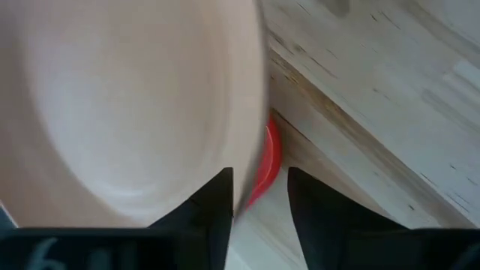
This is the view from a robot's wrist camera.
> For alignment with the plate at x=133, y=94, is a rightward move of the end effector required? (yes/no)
No.
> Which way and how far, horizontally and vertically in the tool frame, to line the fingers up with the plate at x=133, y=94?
8.1 cm left / 2.7 cm up.
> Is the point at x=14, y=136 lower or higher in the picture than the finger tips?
Higher.
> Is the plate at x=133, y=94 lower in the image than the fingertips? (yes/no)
No.
